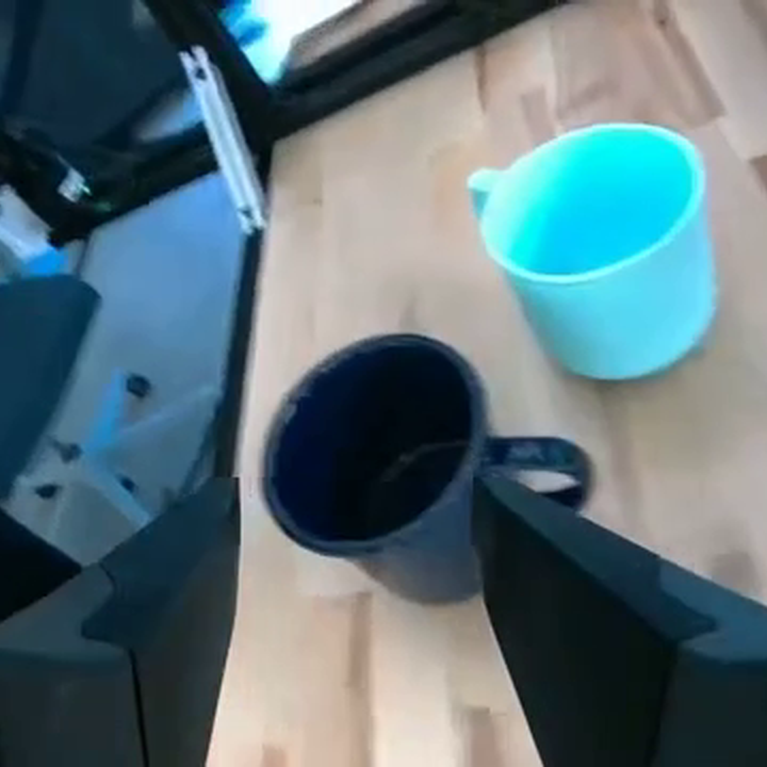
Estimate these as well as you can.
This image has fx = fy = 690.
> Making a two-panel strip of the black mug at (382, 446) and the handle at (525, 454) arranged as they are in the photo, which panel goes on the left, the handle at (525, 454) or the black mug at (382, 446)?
the black mug
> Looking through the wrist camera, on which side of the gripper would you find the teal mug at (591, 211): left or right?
right
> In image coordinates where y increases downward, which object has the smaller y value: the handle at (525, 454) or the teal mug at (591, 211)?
the teal mug
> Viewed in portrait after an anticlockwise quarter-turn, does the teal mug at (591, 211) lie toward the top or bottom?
top
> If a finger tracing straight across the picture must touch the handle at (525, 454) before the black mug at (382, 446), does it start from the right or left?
right
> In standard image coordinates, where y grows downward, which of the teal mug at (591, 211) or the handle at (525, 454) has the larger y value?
the handle
